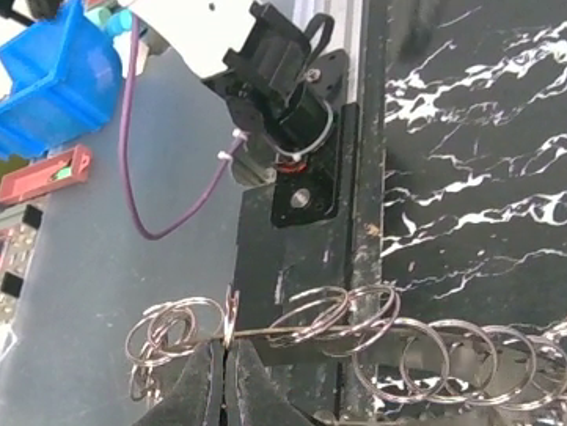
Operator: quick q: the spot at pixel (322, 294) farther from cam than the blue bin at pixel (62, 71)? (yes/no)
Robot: no
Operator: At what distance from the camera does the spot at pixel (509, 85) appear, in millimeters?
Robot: 530
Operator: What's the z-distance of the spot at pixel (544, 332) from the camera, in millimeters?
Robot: 415
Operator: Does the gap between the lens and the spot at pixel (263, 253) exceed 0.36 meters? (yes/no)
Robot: yes
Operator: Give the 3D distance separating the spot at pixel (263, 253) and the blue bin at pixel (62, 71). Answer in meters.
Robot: 0.425
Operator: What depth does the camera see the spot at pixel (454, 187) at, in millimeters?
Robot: 512
